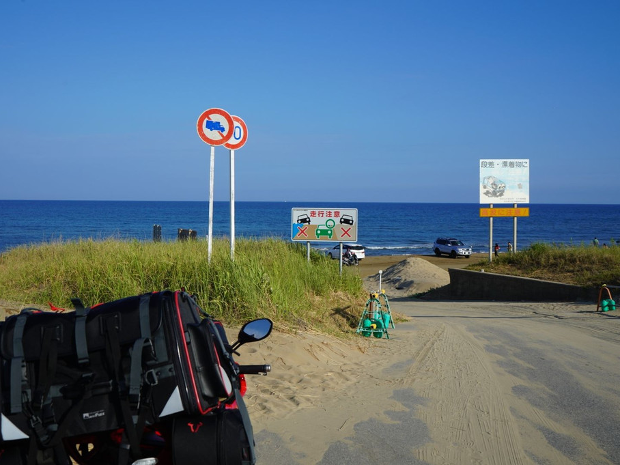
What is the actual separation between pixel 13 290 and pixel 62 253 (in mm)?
2768

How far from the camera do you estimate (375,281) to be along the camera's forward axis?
3107cm

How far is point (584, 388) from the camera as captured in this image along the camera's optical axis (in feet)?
22.4

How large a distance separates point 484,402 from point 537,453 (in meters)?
1.46

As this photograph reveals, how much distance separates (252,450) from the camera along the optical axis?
2.47m

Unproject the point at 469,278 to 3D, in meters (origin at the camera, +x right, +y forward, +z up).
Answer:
(6.48, 24.12, -1.89)

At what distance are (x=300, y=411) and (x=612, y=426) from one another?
2.89 m

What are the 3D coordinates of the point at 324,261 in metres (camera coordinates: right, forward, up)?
(0.34, 13.60, -0.66)

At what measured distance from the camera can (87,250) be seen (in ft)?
41.6

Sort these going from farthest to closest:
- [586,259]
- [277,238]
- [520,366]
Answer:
[586,259]
[277,238]
[520,366]

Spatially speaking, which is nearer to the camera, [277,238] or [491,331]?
[491,331]

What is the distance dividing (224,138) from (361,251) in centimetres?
3699

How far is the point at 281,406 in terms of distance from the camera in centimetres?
575

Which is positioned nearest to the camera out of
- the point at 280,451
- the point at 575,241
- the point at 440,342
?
the point at 280,451

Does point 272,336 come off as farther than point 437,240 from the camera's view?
No

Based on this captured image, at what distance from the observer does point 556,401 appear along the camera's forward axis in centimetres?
630

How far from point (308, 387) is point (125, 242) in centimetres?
875

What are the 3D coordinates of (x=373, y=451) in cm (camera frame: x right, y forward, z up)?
(51, 472, -174)

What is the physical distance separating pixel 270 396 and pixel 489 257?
942 inches

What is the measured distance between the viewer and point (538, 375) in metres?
7.55

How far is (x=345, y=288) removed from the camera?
498 inches

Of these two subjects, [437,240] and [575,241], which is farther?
[575,241]

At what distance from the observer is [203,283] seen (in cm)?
927
